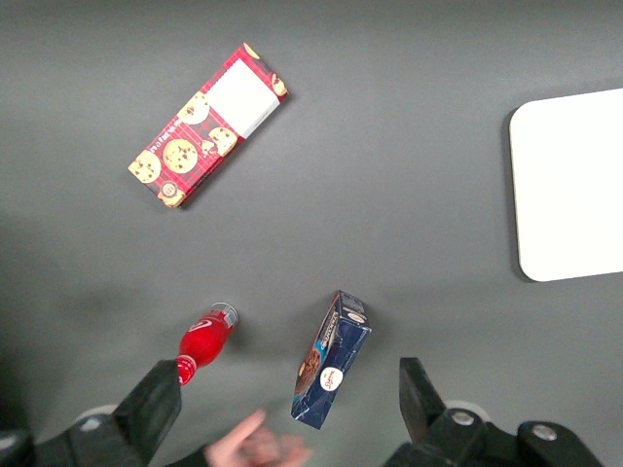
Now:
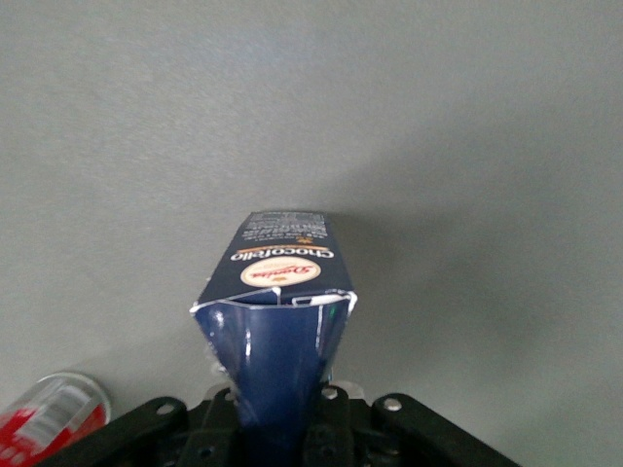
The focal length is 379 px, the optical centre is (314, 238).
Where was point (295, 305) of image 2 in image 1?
moved
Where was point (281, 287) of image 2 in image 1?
moved
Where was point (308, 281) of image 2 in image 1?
moved
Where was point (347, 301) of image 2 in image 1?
moved
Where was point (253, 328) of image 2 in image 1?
moved
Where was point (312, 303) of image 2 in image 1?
moved
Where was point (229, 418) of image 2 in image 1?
on the gripper
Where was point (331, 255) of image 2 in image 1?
moved
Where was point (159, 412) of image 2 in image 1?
on the gripper
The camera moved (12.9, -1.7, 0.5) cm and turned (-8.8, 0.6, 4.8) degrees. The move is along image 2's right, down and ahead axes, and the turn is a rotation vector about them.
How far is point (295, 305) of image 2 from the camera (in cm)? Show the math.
Same point in image 1: it moved, so can't triangulate
Depth ~ 9.1 cm
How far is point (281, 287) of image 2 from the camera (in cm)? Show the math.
Same point in image 1: it moved, so can't triangulate
Depth ~ 9.8 cm
